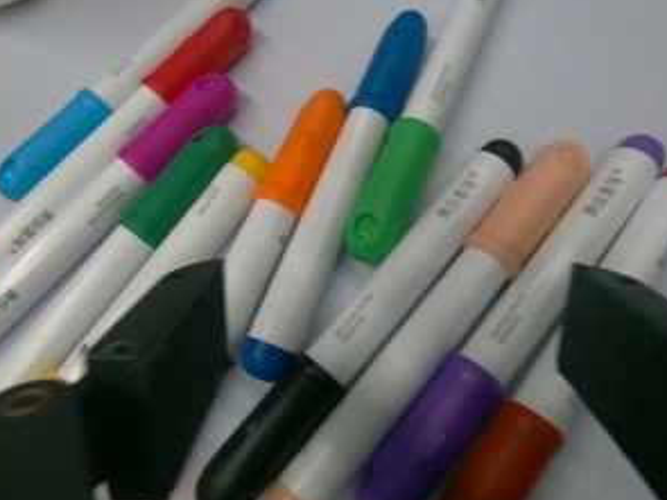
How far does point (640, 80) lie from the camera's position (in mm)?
166

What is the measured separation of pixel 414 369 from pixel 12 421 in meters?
0.093

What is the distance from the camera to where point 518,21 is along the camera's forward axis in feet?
0.599

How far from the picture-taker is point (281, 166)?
0.509 feet

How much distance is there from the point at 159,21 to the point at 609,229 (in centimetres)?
19.1

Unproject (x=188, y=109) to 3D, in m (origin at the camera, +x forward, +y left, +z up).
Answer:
(0.172, 0.050, 0.049)

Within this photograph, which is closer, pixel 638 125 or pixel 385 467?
pixel 385 467

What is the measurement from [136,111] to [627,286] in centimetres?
16.3

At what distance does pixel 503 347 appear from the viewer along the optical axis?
0.126 m

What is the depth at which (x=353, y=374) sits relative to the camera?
0.433ft

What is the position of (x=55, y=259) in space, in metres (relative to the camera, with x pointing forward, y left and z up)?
(0.164, 0.092, -0.003)

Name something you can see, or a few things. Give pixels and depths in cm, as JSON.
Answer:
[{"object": "purple marker", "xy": [432, 435], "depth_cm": 12.0}, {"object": "black marker", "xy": [263, 446], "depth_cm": 12.6}, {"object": "peach marker", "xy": [527, 202], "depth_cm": 13.6}]

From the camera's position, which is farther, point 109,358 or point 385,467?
point 385,467

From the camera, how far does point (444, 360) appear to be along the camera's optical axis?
0.131 metres

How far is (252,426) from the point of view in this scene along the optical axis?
12.8 cm

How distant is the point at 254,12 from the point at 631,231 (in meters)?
0.164

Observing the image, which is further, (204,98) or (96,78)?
(96,78)

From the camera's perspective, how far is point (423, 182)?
15.3 cm
